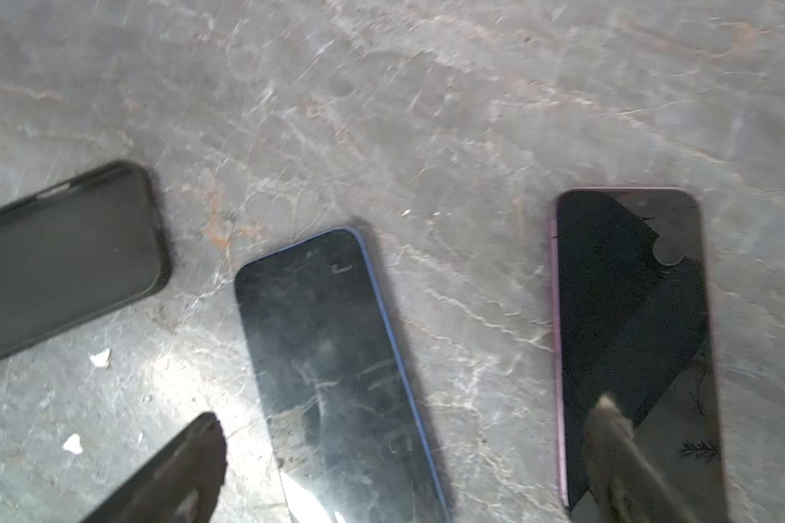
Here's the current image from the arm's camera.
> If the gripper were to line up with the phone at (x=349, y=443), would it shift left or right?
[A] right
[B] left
B
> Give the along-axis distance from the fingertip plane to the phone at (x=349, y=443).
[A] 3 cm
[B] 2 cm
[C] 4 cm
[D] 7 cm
D
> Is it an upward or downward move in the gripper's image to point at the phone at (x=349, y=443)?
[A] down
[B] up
A
